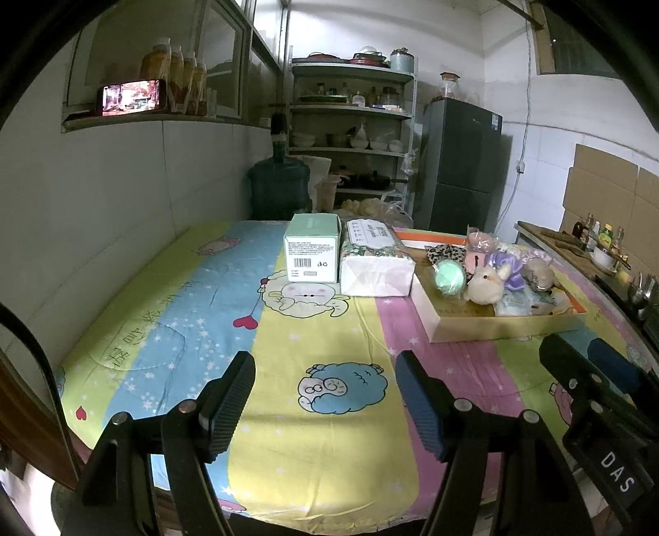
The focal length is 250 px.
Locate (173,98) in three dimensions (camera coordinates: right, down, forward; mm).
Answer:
(-317, -389, 335)

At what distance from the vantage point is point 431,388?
0.271 feet

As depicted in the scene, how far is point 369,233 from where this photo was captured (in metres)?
0.317

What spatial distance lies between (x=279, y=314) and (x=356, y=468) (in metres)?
0.175

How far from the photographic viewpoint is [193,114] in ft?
1.448

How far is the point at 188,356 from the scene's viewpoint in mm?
209

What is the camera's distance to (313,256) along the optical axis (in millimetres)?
301

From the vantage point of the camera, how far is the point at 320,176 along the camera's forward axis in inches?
51.43

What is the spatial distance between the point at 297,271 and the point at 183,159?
1.402ft

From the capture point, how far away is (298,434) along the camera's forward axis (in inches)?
6.19

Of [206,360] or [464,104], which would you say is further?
[464,104]

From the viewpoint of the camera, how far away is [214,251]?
15.83 inches

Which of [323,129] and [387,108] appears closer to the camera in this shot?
[387,108]

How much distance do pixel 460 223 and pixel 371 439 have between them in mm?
2161

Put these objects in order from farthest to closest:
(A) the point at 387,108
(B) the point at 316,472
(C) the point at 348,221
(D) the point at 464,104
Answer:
(A) the point at 387,108
(D) the point at 464,104
(C) the point at 348,221
(B) the point at 316,472

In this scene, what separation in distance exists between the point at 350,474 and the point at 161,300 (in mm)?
296

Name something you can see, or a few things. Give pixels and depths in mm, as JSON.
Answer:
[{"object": "green ball", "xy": [449, 277], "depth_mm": 289}, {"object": "dark fridge", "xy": [461, 164], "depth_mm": 1599}, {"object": "wrapped tissue pack", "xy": [377, 264], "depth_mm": 274}, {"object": "cream plush animal", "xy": [488, 284], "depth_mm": 257}, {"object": "mint-green box", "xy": [310, 253], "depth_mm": 298}, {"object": "shallow cardboard tray", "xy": [494, 327], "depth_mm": 225}]

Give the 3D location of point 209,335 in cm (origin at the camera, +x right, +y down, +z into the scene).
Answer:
(-12.0, 4.9, 23.5)
